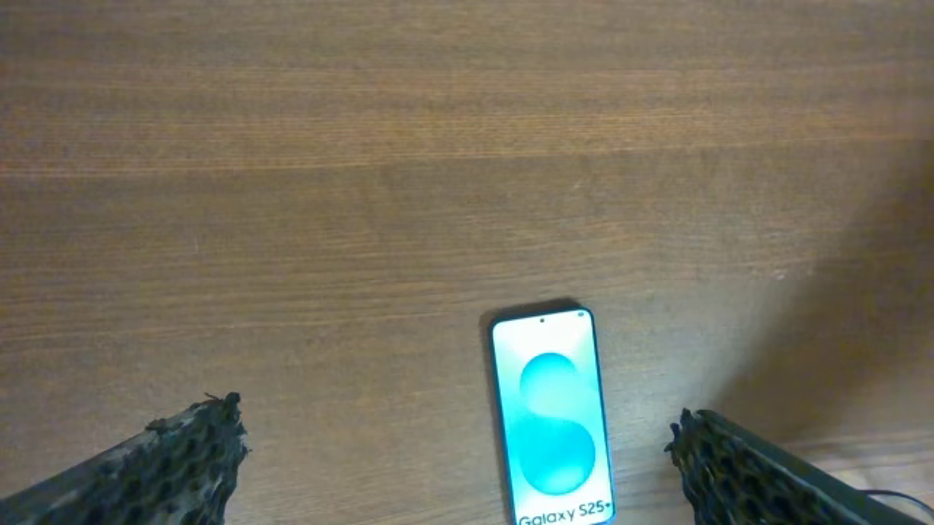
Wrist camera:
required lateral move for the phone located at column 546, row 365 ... Right.
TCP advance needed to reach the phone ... 19.4 cm.
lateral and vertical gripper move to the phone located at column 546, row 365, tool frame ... Right 5.5 cm and down 13.6 cm.
